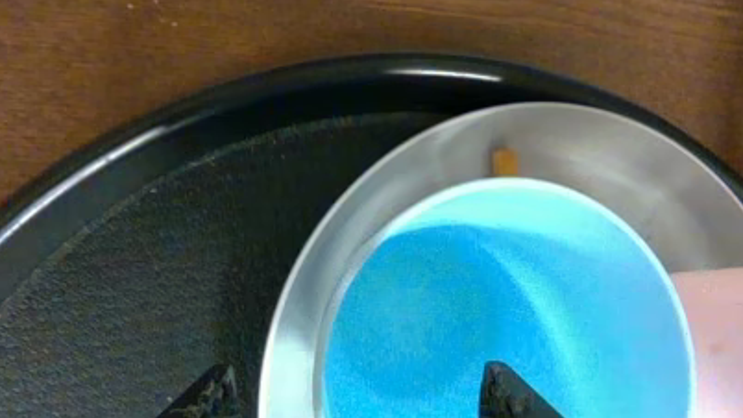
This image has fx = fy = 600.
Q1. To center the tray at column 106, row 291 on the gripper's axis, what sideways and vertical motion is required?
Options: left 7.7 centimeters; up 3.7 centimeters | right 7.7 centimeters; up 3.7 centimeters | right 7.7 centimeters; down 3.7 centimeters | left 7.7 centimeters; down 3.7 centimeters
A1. left 7.7 centimeters; down 3.7 centimeters

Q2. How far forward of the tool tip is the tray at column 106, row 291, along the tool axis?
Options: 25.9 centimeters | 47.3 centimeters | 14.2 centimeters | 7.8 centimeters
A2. 7.8 centimeters

